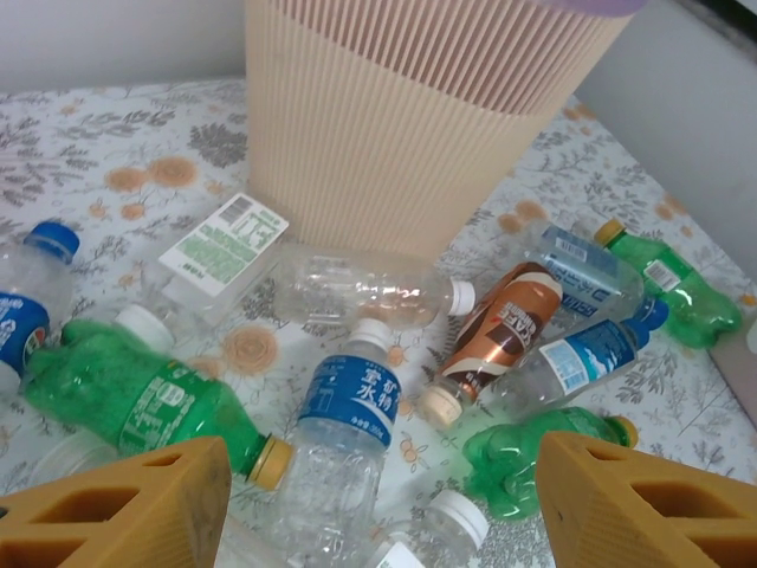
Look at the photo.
Input: Should you shift left or right to be lined up with the green bottle seen at [130, 391]?
Output: left
Input: How much more forward travel do the fingers need to be level with the green bottle seen at [130, 391]? Roughly is fine.
Output: about 142 mm
Input: How far do I shift left or right to line up with the blue label seen at [347, 414]? Roughly is fine.
Output: left by 20 mm
Input: From the camera, how far is the blue label seen at [347, 414]? Roughly is fine.
Output: about 288 mm
